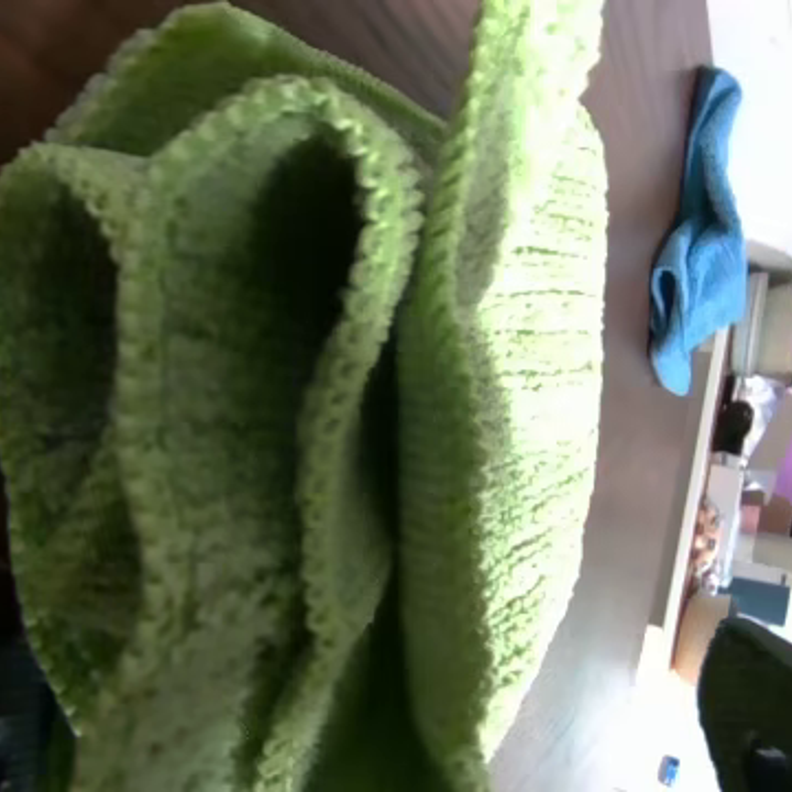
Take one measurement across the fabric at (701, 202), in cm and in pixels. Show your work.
Real size ≈ 21.1 cm
Endpoints: (697, 349), (706, 69)
Size in pixels = √((706 − 697)² + (349 − 69)²) = 280 px
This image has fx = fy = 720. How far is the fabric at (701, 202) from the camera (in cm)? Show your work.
Depth = focal length × real size / size in pixels = 720 × 21.1 / 280 = 54.3 cm
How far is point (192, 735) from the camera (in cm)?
6.5
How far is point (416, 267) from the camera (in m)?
0.07
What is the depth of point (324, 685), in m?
0.07
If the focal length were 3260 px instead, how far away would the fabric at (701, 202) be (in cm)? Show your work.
Depth = focal length × real size / size in pixels = 3260 × 21.1 / 280 = 245.7 cm
